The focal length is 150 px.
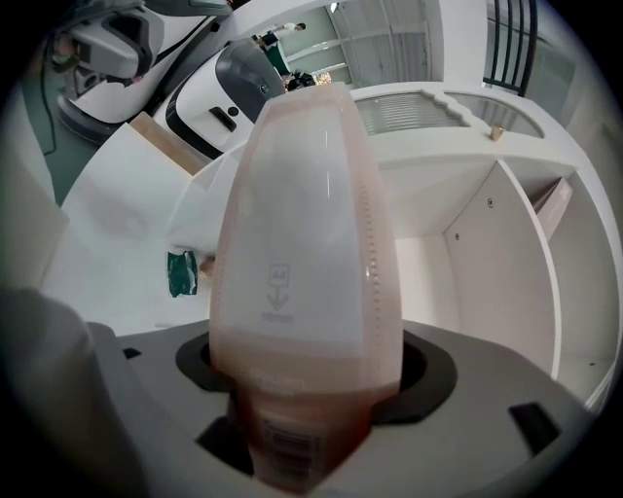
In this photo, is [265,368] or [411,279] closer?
[265,368]

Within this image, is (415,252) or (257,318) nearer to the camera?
(257,318)

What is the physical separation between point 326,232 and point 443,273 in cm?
35.1

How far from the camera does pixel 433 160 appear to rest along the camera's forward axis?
0.410 ft

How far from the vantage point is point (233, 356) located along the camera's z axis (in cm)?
6.1

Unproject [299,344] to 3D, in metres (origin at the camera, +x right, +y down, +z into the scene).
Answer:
(-0.007, 0.047, 0.063)

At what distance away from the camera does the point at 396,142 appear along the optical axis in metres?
0.137

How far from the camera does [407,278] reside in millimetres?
297

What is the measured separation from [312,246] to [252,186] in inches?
2.25

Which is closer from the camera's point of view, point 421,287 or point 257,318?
point 257,318

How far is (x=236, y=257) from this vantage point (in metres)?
0.076

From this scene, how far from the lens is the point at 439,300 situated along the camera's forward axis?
253 mm

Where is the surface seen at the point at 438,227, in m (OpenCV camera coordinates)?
(0.275, -0.044, 0.265)

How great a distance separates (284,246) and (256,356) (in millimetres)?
59

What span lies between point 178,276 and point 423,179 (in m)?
0.628

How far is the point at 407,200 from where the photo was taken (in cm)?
19.6

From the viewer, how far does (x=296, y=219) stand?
80 mm

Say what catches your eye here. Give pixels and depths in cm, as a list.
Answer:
- case (306, 242): 7.6 cm
